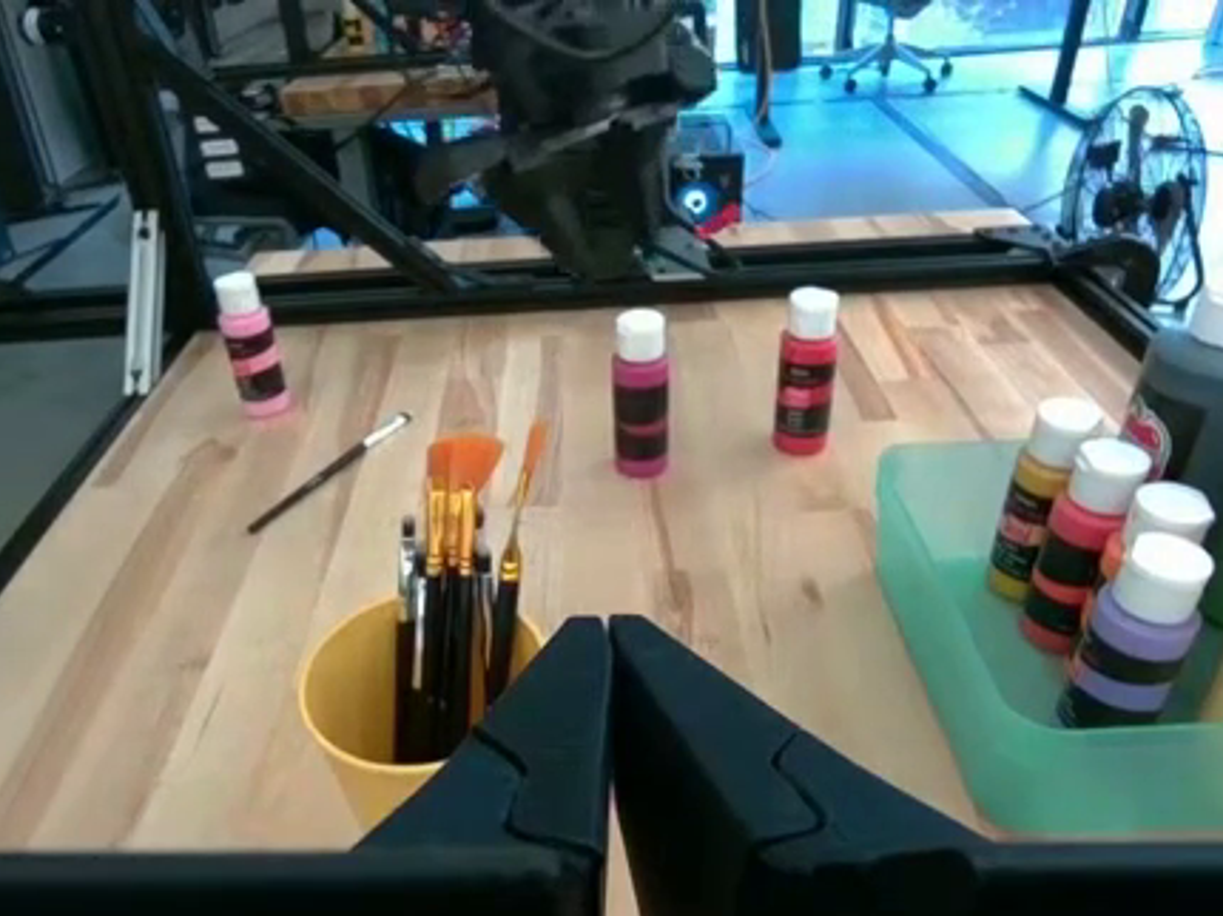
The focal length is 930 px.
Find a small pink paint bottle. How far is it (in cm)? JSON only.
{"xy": [246, 328], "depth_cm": 62.1}
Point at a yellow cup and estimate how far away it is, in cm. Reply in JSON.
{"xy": [348, 672], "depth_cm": 32.2}
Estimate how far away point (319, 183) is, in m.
0.722
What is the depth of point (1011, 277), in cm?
75.1
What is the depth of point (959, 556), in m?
0.476
